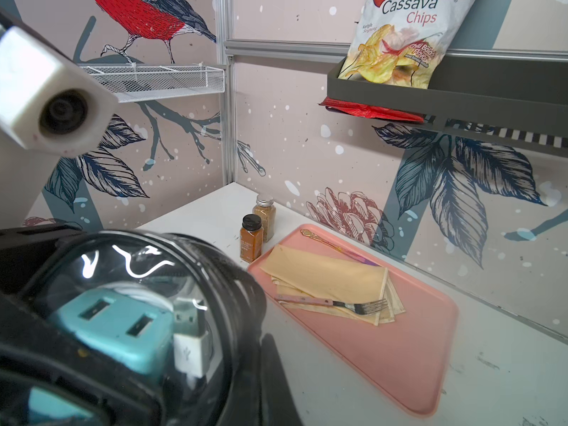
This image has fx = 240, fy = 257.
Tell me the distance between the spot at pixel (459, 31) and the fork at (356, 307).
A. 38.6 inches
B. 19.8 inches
B. 19.8 inches
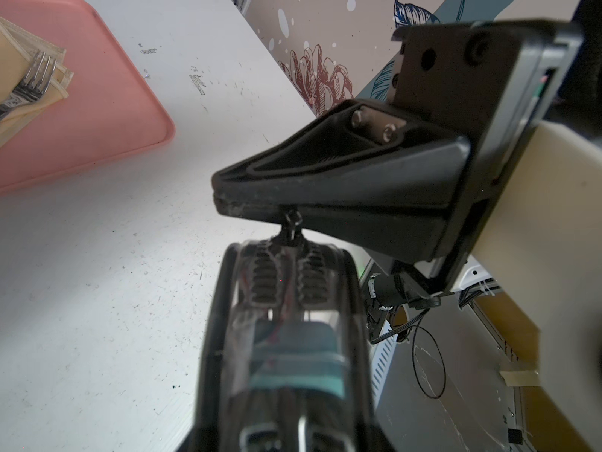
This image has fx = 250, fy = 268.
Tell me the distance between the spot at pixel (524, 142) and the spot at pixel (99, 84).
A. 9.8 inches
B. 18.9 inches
B. 18.9 inches
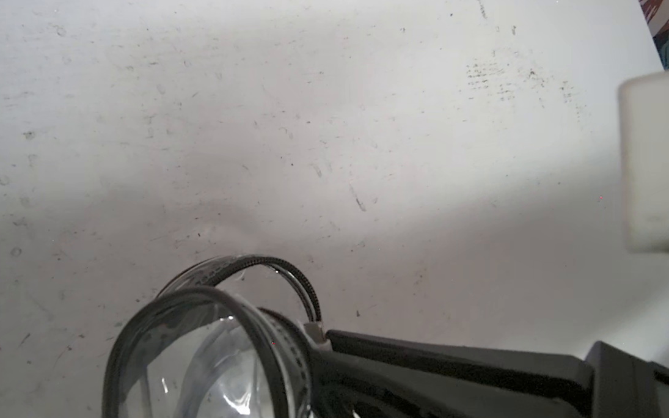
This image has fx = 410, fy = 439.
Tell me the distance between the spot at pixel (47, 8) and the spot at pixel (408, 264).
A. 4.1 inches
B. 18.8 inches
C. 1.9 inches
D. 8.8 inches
D. 8.8 inches
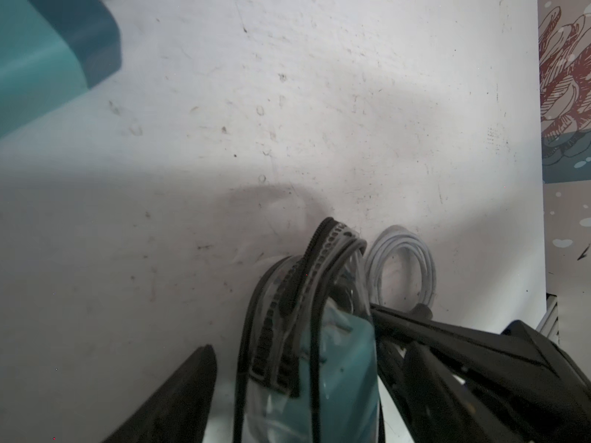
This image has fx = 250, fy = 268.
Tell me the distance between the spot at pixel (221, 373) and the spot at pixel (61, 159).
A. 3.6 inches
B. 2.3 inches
A. 3.6 inches
